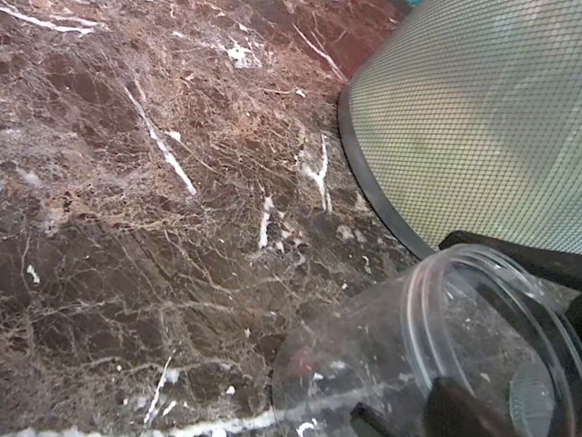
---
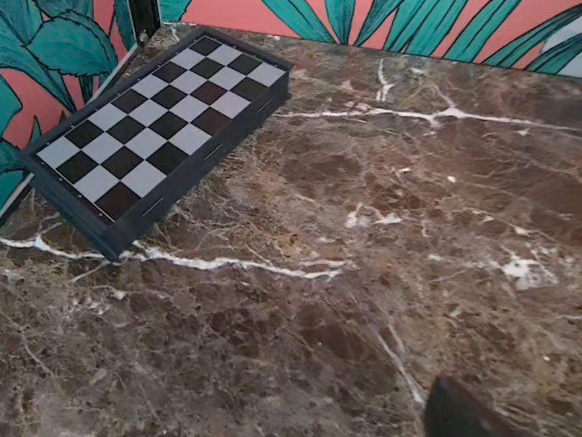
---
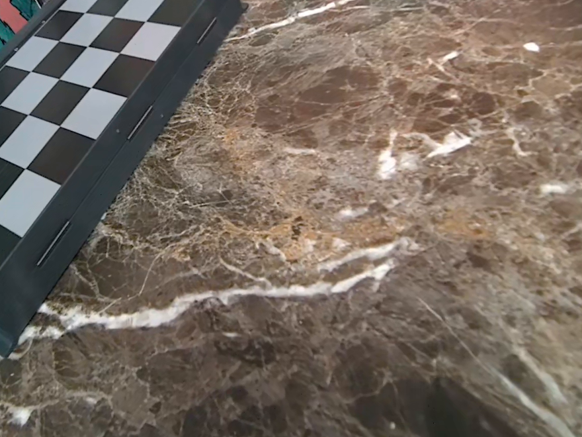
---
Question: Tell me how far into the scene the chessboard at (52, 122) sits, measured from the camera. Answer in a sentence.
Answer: Its depth is about 21.4 centimetres.

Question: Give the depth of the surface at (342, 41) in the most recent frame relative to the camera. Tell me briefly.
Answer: About 26.9 centimetres from the camera.

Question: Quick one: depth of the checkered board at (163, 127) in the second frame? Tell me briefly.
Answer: Roughly 37.6 centimetres.

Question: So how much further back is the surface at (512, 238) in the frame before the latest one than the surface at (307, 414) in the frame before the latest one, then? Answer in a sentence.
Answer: Depth difference is 9.0 centimetres.

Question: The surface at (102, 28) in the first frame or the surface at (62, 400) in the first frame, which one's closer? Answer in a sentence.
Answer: The surface at (62, 400) in the first frame is the nearer one.

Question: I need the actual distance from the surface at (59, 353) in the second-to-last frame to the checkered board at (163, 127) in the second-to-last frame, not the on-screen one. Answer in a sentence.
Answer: My estimate is 18.7 centimetres.

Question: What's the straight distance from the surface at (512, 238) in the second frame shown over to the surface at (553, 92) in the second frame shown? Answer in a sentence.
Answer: It comes to 19.5 centimetres.

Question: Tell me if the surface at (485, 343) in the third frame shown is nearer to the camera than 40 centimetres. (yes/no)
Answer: Yes

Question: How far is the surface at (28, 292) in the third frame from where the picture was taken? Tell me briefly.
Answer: Estimated at 19.3 centimetres.

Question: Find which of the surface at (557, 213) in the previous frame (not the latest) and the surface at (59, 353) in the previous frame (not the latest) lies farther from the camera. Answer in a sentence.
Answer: It would be the surface at (557, 213) in the previous frame (not the latest).

